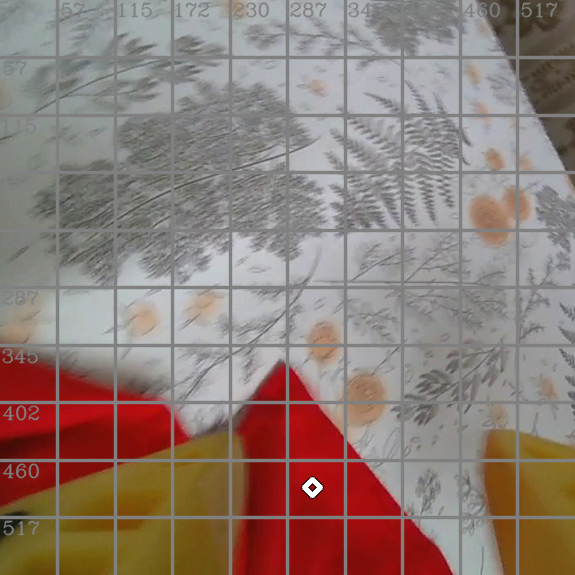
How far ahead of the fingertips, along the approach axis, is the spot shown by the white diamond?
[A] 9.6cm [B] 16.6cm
[A] 9.6cm
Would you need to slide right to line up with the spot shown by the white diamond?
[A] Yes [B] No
[B] No
